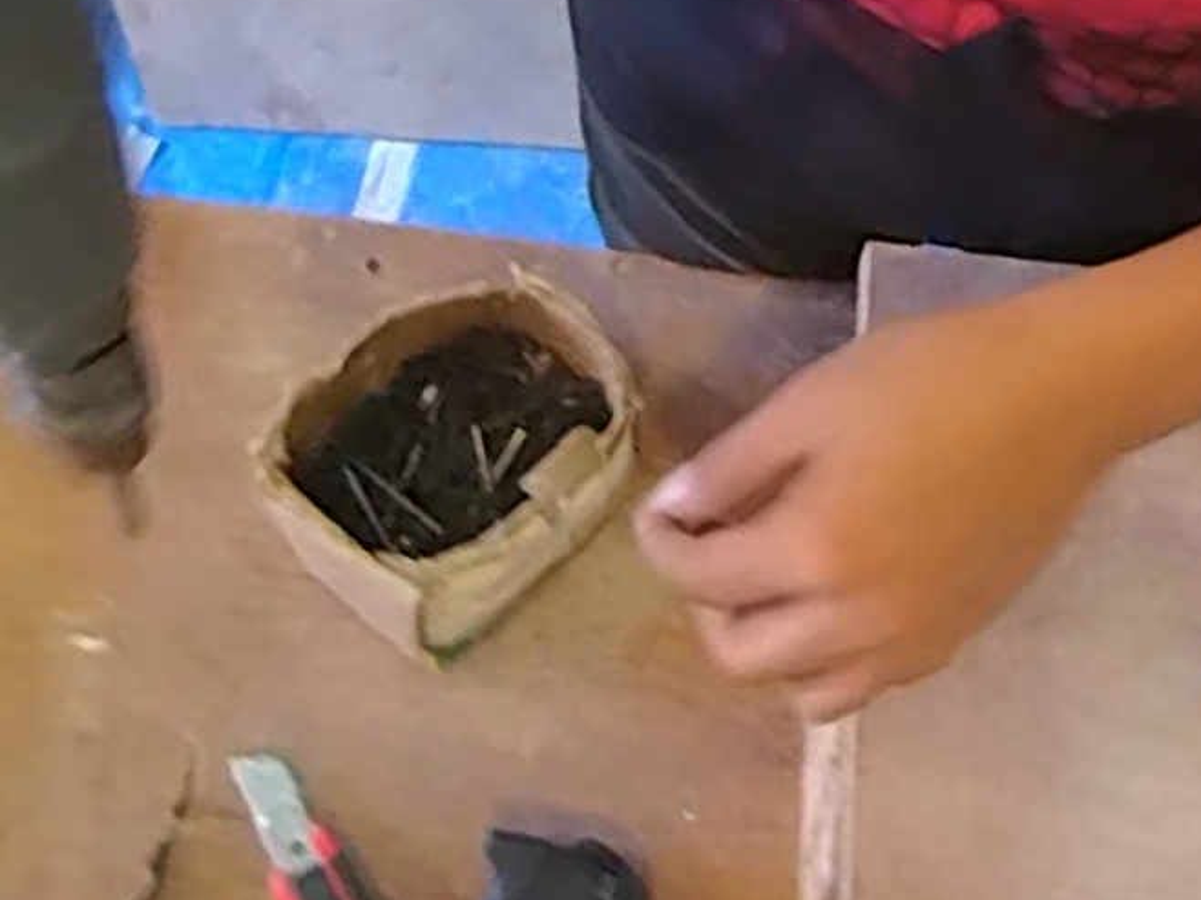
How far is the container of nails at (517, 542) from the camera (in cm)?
56.4
